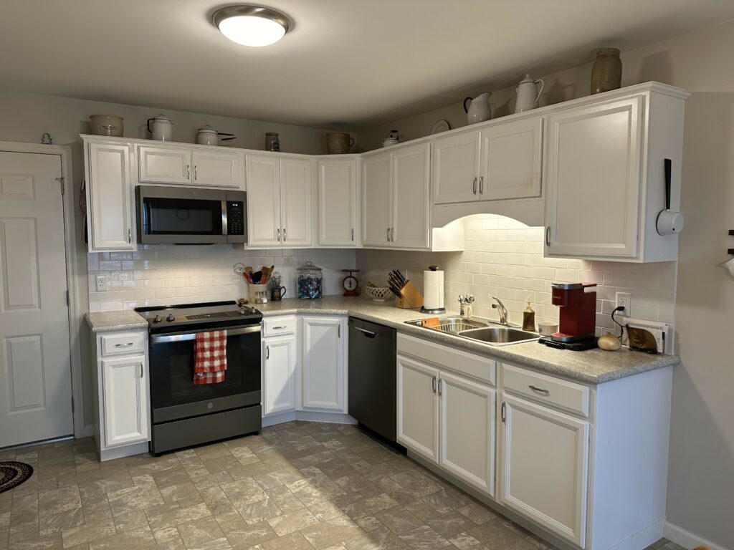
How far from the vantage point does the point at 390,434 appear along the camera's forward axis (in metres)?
3.52

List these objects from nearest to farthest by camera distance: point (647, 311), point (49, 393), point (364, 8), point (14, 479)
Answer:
point (364, 8) → point (647, 311) → point (14, 479) → point (49, 393)

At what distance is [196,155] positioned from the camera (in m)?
3.81

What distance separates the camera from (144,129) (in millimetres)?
3926

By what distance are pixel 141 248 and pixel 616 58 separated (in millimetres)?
3438

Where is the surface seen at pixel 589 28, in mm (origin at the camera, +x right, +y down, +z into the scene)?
(1040, -1154, 2352)

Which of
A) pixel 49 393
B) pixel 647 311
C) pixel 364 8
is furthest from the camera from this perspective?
pixel 49 393

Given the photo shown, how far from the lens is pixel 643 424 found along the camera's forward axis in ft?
7.88

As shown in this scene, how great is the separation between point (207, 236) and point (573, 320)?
8.72ft

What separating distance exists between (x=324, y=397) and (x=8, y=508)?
2086 mm

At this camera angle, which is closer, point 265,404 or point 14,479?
point 14,479

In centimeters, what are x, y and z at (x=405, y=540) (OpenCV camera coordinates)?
(19, 132, 251)

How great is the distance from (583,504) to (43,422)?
3663mm

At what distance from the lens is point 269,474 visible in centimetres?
321

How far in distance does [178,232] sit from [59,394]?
151 cm

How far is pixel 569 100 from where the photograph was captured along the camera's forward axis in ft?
8.92

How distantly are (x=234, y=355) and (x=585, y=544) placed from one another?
252 cm

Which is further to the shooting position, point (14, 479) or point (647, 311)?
point (14, 479)

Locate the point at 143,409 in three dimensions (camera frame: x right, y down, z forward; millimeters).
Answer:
(-1525, 920, 3426)

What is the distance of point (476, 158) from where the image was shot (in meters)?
3.07

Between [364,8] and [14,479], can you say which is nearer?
[364,8]

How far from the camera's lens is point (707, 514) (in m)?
2.41

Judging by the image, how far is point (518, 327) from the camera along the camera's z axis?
3.21 m
